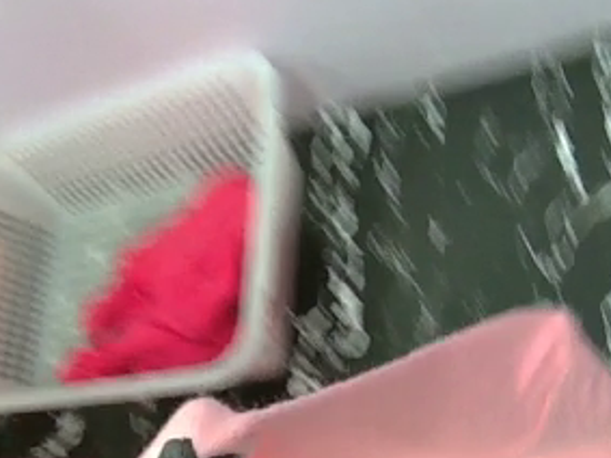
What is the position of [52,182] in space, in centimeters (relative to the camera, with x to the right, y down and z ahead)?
(-24.6, -4.5, 81.7)

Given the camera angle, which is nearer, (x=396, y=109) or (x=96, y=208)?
(x=396, y=109)

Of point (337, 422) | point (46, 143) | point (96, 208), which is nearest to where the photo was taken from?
point (337, 422)

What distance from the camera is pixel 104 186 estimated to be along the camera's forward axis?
0.81 m

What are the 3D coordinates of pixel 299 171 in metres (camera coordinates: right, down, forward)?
(-0.007, -0.047, 0.735)

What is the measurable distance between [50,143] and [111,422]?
0.26 meters

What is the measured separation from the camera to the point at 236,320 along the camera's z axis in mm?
628

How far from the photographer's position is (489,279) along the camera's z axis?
24.08 inches

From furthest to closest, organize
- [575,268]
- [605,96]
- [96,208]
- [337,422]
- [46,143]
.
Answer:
[96,208], [46,143], [605,96], [575,268], [337,422]

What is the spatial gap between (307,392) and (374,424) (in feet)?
1.49

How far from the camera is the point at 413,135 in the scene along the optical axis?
0.70 metres

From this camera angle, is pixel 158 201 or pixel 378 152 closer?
pixel 378 152

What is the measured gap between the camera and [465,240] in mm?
634

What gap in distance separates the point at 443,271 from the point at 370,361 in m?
0.09

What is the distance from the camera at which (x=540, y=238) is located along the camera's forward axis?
607 mm

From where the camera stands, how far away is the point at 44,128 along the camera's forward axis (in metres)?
0.77

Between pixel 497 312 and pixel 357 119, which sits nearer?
pixel 497 312

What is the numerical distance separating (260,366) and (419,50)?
10.37 inches

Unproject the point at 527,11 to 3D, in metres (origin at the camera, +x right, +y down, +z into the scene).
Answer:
(0.151, -0.147, 0.630)

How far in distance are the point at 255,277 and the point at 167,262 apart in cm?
16.3

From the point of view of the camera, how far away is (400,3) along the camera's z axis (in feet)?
2.04

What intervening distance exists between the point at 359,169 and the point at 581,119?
0.560 ft

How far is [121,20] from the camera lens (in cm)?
64.2
